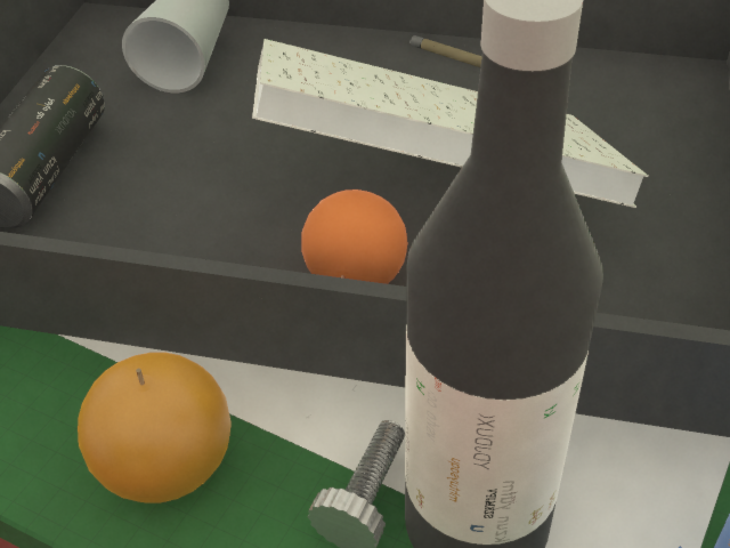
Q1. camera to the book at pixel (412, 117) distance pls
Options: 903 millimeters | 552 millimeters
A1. 552 millimeters

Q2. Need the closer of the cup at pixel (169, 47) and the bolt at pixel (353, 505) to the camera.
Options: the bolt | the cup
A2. the bolt

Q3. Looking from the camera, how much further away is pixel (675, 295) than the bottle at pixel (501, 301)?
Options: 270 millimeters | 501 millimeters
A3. 270 millimeters

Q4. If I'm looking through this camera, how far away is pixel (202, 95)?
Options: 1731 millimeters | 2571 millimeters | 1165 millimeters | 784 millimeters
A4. 784 millimeters

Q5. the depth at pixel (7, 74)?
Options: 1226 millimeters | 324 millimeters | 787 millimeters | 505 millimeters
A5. 787 millimeters

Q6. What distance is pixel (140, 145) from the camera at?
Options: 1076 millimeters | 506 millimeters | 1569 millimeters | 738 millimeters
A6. 738 millimeters

